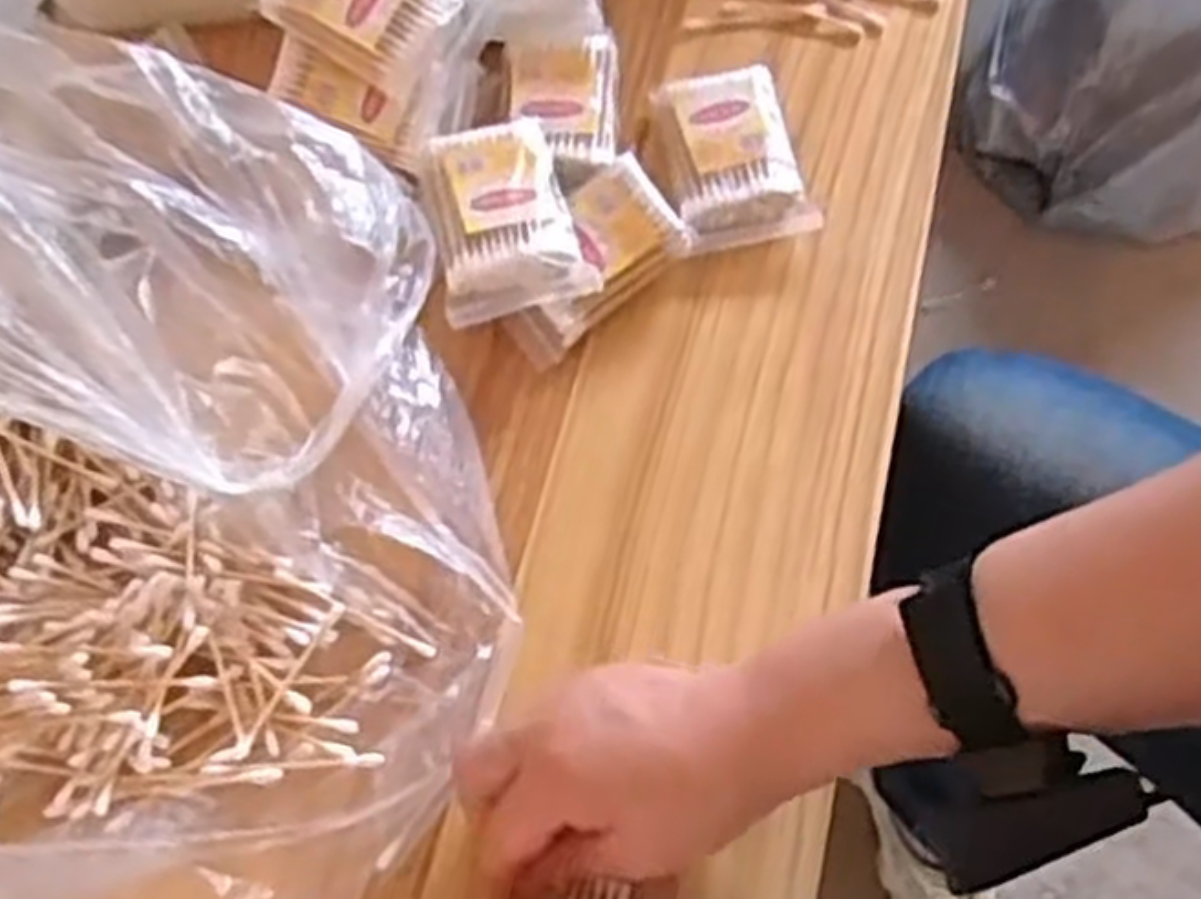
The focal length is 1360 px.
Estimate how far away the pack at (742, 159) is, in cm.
63.3
